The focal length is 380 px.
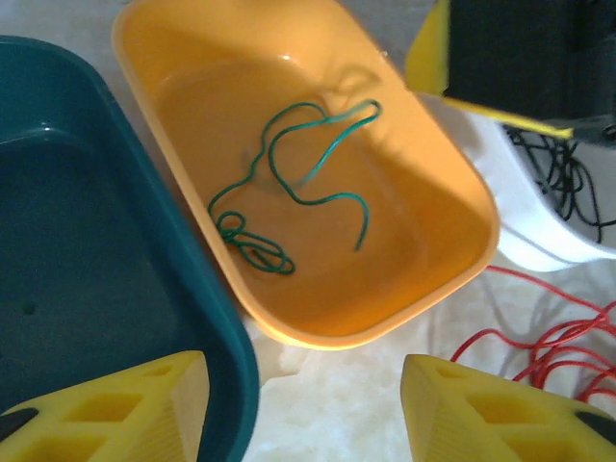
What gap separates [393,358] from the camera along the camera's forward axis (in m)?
0.23

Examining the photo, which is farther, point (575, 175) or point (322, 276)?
point (575, 175)

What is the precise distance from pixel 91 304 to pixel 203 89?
173 mm

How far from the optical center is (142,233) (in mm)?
226

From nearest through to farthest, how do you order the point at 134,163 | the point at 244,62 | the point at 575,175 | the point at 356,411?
the point at 134,163 < the point at 356,411 < the point at 244,62 < the point at 575,175

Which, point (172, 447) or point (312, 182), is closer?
point (172, 447)

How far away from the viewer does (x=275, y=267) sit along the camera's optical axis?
0.783 ft

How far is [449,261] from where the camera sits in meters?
0.24

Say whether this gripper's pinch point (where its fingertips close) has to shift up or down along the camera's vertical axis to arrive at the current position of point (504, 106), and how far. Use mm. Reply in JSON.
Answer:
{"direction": "up", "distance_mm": 74}

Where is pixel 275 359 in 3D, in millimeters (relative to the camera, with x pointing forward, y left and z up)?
(219, 15, -73)

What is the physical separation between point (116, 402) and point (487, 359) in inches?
9.57

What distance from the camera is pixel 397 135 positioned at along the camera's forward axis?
0.881 feet

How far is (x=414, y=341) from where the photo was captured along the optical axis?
0.24 metres

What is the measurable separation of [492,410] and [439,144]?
199mm

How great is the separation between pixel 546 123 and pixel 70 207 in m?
0.24

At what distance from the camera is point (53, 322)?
0.650ft

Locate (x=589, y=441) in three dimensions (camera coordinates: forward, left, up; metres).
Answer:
(0.056, -0.043, -0.031)

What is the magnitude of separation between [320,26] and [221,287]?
0.22m

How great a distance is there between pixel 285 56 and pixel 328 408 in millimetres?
267

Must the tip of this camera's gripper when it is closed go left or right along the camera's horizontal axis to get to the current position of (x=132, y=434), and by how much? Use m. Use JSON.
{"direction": "left", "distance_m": 0.027}

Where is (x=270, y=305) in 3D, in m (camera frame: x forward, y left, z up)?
(0.227, 0.018, -0.043)

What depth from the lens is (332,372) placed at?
0.22 metres

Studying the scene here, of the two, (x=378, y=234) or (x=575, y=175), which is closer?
(x=378, y=234)

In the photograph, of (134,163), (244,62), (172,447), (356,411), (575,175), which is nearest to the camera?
(172,447)

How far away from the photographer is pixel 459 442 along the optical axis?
0.06 m

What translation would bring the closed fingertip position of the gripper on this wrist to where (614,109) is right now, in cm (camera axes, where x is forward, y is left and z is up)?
(0.9, -8.5, 6.8)

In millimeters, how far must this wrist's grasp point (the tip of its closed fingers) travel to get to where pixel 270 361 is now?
132
